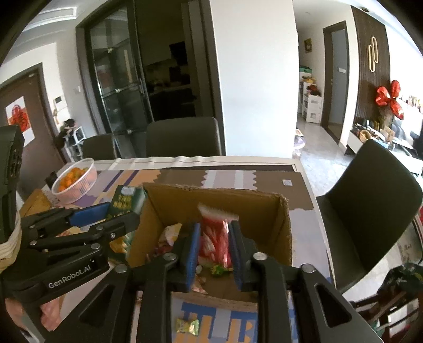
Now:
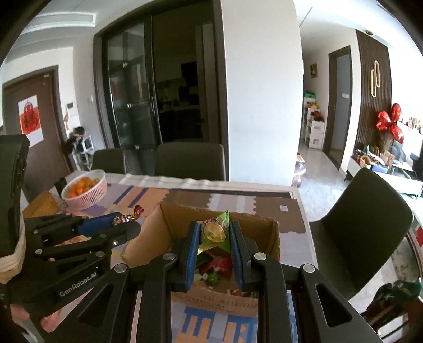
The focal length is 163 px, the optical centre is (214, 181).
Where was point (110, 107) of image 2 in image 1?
[98, 95]
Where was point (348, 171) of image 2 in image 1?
[347, 146]
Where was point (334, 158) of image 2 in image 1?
[333, 132]
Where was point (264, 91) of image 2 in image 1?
[257, 63]
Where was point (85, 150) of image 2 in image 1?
[77, 142]
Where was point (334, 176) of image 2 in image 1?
[334, 151]
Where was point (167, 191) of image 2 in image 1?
[158, 172]
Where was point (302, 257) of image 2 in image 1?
[312, 239]
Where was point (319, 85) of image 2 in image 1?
[314, 59]
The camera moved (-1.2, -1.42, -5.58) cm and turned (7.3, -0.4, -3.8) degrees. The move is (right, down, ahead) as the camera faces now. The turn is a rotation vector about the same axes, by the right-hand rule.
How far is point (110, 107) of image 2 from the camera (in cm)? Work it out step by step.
Match in image 1: (98, 95)
Lens distortion: too large to triangulate
Depth ~ 152.4 cm
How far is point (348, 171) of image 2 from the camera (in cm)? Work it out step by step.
Match in image 1: (347, 146)
Lens distortion: too large to triangulate
Depth ~ 179.4 cm
